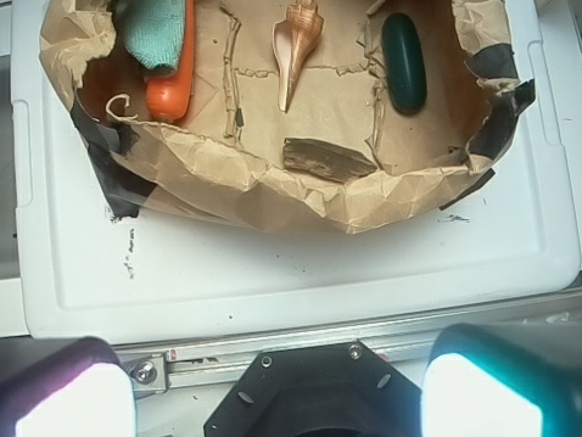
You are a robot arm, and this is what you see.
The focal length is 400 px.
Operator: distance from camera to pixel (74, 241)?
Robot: approx. 28.5cm
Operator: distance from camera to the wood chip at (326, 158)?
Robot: approx. 28.9cm
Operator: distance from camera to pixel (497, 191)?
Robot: approx. 30.2cm
